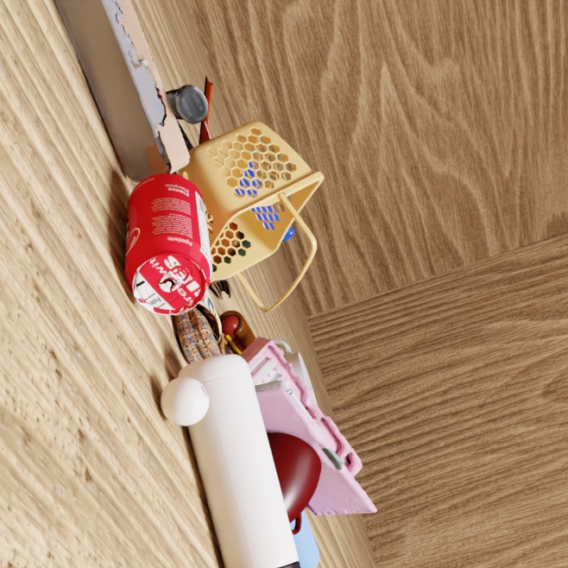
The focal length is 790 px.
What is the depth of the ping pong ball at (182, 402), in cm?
65.2
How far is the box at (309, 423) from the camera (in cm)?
91.1
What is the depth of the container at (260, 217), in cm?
87.2
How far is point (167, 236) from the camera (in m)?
0.68
